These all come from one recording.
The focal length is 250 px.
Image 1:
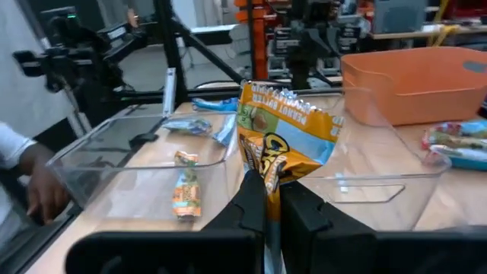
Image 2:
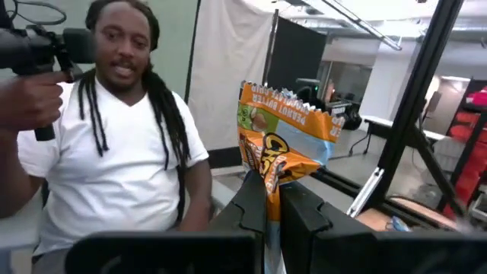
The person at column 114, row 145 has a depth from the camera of sixty-seven centimetres.
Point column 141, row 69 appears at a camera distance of sixty-six centimetres.
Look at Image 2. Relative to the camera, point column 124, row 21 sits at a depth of fifty-eight centimetres.
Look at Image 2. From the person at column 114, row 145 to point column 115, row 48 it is twenty-five centimetres.
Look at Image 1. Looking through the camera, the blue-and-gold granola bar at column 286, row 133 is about ten centimetres away.
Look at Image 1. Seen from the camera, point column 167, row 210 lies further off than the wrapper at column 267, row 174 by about twenty-five centimetres.
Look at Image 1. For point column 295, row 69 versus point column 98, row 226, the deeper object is point column 295, row 69.
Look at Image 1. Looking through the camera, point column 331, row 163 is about forty-two centimetres away.
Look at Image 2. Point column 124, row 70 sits sixty-three centimetres from the camera.
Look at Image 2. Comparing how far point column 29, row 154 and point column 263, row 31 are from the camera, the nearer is point column 29, row 154.
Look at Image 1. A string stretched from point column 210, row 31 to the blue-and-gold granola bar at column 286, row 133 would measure three hundred eighty-eight centimetres.
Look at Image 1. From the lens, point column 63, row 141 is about two hundred thirty-three centimetres away.
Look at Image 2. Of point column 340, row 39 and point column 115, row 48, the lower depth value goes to point column 115, row 48.
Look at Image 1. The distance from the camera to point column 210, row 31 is three hundred sixty-two centimetres.
